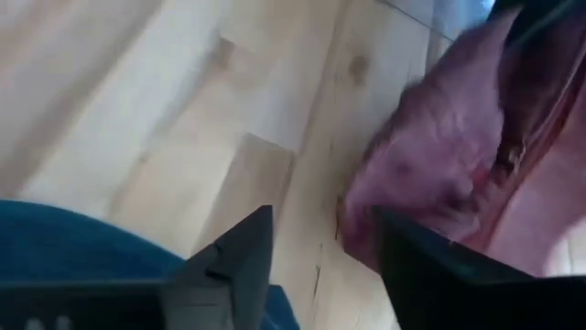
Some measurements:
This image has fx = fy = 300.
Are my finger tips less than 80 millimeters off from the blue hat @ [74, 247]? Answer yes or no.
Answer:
No
